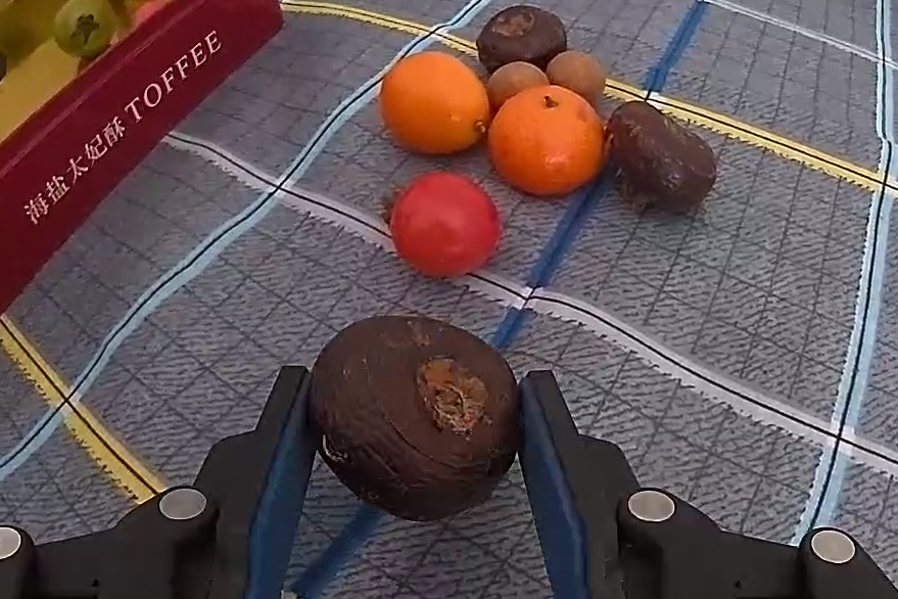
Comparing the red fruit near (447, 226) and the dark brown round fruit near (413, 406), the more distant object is the red fruit.
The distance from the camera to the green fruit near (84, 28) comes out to 30.7 centimeters.
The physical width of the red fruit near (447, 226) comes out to 3.1 centimeters.
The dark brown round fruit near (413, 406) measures 3.7 centimeters across.
